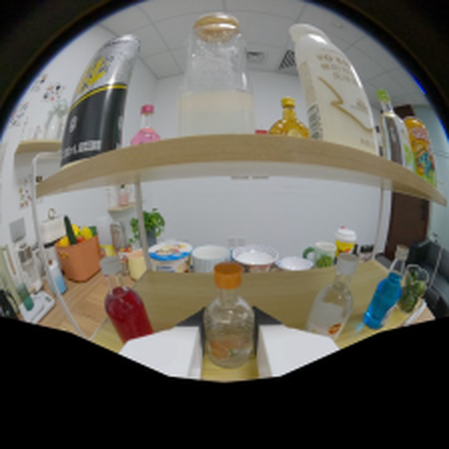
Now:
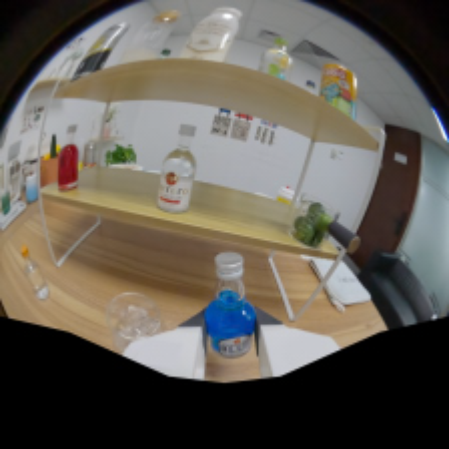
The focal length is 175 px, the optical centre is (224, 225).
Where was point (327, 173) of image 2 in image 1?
[350, 185]
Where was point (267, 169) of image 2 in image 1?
[295, 200]
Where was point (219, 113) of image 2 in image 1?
hidden
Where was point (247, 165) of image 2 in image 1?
[275, 202]
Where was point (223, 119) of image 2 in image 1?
hidden
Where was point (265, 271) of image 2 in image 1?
hidden
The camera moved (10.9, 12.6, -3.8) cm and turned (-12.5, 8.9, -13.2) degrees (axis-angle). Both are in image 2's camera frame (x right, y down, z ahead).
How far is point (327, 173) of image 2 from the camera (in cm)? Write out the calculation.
Match in image 1: (350, 185)
Lens distortion: too large to triangulate
Estimated depth ≈ 196.5 cm
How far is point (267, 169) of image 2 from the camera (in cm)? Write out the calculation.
Match in image 1: (295, 200)
Lens distortion: too large to triangulate
Estimated depth ≈ 194.0 cm
